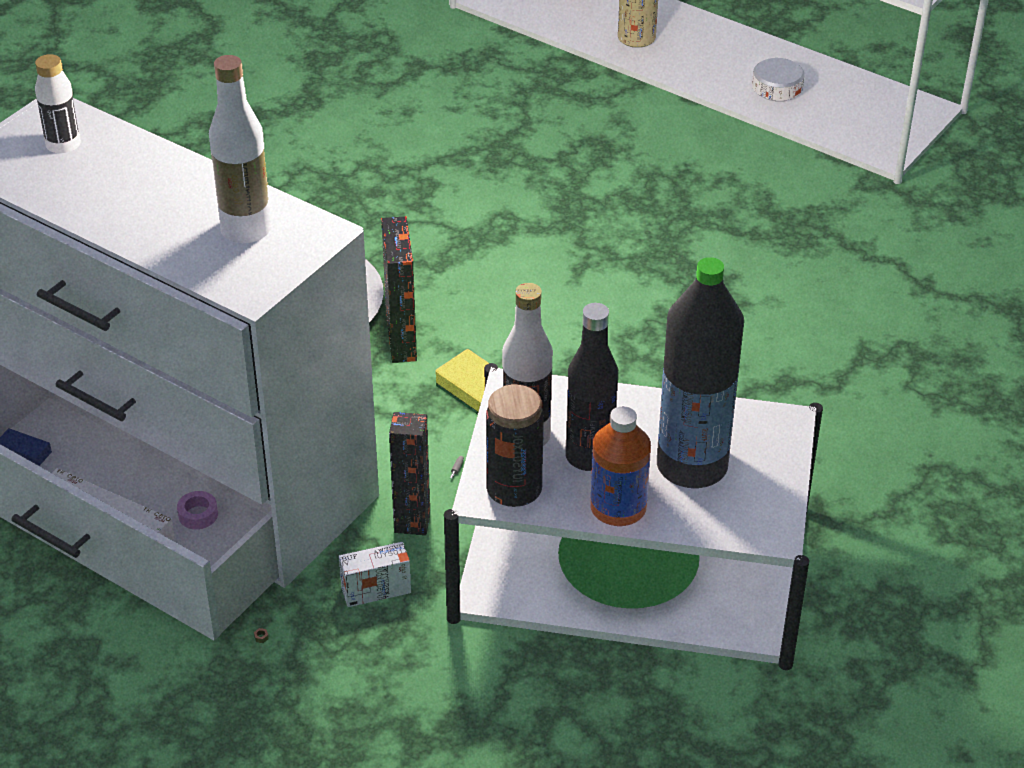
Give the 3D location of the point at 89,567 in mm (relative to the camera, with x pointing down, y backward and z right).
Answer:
(234, -2543, -539)

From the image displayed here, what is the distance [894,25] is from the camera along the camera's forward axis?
3494 millimetres

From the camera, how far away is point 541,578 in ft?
8.30

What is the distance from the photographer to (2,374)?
2.67 m

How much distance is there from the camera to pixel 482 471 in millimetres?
2421

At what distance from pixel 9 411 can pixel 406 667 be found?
2.267ft

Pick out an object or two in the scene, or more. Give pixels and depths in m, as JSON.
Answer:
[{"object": "bottle", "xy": [56, 106], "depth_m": 2.410}]

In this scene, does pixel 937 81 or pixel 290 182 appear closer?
pixel 290 182

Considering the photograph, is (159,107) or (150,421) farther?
(159,107)

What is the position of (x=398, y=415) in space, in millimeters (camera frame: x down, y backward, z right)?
(40, -2503, -143)

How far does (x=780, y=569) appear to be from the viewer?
2.54 m

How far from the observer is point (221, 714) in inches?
93.99

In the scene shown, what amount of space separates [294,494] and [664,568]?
0.48 m

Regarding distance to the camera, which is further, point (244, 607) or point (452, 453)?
point (452, 453)

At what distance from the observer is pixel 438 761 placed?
7.672 ft

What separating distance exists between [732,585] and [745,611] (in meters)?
0.04

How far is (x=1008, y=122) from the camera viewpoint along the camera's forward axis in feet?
10.77

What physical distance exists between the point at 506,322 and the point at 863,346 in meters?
0.52
